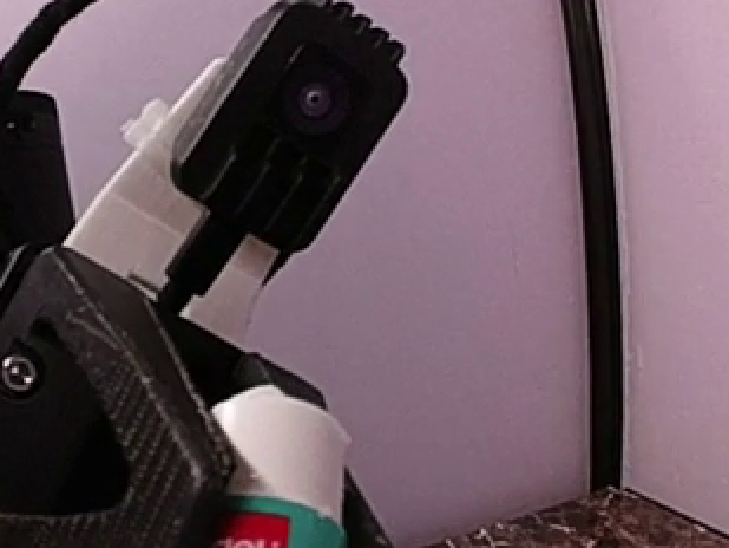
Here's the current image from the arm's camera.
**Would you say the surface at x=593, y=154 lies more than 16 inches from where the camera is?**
Yes.

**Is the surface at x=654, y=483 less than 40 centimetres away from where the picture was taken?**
No.

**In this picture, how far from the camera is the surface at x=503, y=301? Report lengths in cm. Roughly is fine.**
Roughly 90 centimetres.

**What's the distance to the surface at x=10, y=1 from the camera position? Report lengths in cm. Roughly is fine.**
Roughly 65 centimetres.

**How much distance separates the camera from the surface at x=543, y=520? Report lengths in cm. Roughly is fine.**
Roughly 85 centimetres.

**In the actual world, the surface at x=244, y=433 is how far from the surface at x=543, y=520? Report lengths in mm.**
Roughly 814 millimetres.

